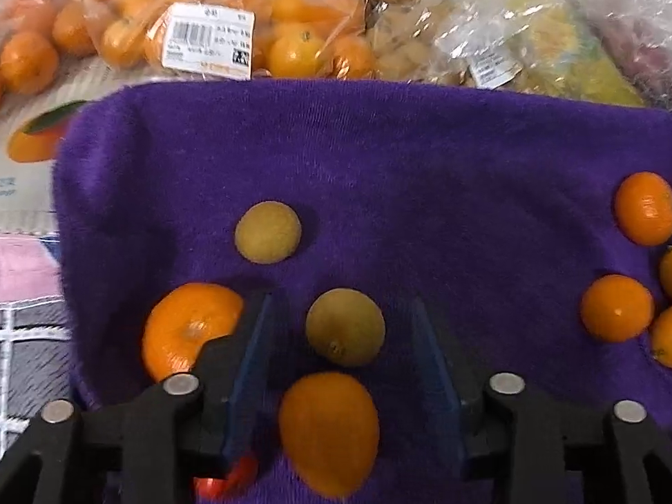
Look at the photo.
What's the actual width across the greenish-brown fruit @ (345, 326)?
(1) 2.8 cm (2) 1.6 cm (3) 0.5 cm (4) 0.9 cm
1
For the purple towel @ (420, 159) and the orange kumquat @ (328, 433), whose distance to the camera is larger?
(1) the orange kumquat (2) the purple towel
2
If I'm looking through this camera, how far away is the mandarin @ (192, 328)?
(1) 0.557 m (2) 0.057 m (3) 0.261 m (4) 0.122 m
4
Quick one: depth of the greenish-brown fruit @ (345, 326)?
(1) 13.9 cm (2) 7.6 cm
1
